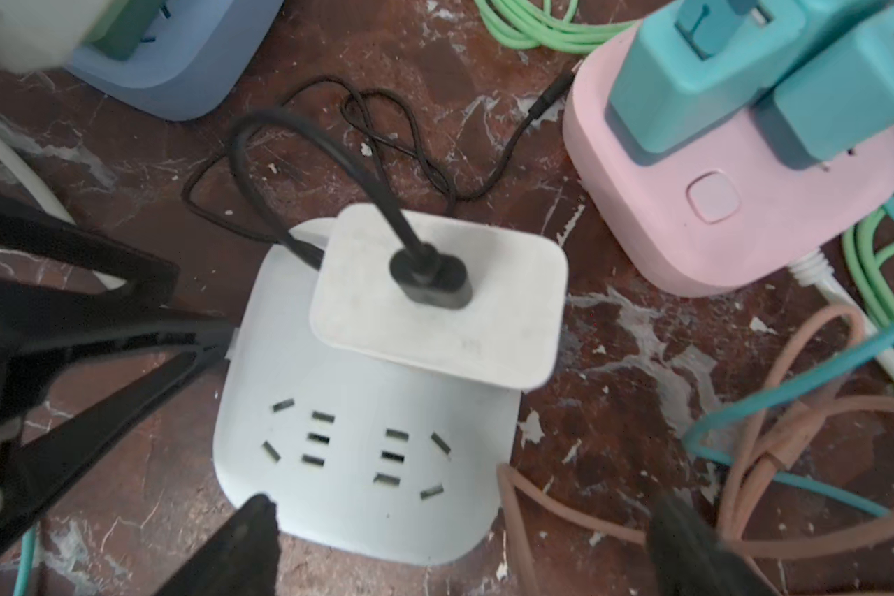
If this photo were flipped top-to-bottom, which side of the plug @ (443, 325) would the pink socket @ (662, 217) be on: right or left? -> Right
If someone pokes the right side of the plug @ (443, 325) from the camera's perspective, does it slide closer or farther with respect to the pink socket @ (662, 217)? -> Farther
